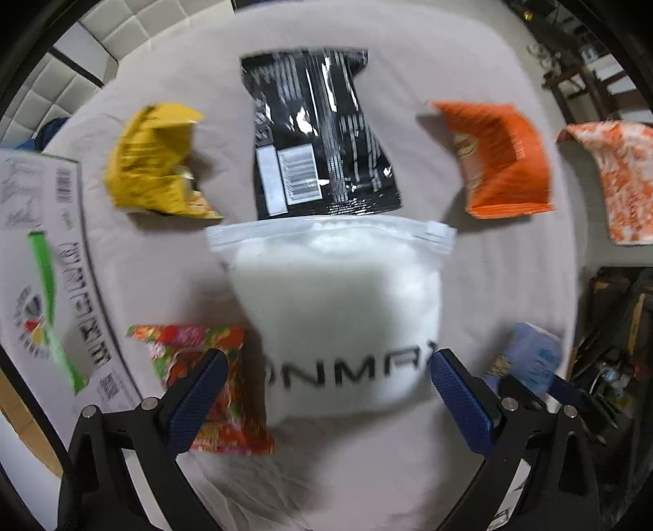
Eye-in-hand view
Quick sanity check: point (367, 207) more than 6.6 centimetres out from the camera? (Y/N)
Y
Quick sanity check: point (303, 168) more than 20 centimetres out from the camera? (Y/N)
N
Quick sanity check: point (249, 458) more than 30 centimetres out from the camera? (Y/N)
N
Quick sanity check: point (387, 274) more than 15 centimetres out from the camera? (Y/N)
N
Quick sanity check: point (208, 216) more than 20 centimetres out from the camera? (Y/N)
N
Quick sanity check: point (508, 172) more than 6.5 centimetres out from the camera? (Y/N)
Y
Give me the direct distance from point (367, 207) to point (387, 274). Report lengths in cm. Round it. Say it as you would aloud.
Five centimetres
